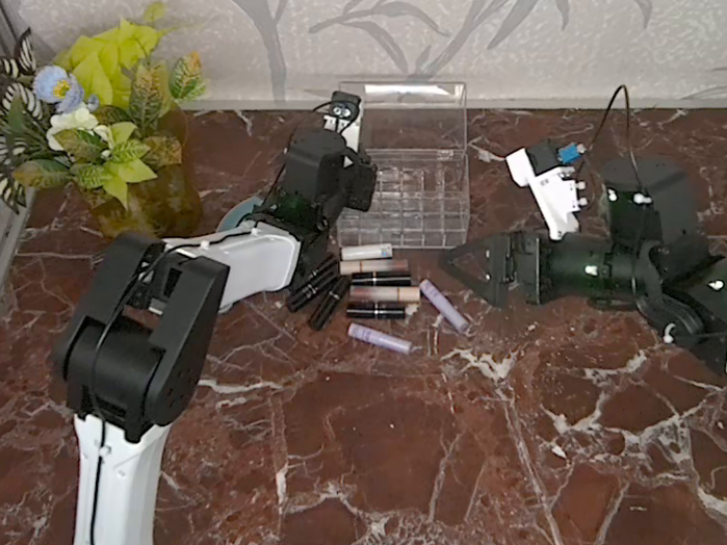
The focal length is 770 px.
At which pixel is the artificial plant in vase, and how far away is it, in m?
(97, 123), 0.892 m
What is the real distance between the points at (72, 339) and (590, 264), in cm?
41.9
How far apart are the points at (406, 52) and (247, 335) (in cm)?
50.3
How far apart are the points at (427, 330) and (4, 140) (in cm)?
55.4
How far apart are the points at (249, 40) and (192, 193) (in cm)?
26.2
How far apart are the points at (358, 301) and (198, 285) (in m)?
0.454
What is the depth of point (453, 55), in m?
1.207
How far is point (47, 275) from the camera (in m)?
1.037
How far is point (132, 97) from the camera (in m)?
0.955
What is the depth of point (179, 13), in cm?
113.9
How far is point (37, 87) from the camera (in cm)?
87.8
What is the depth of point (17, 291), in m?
1.022
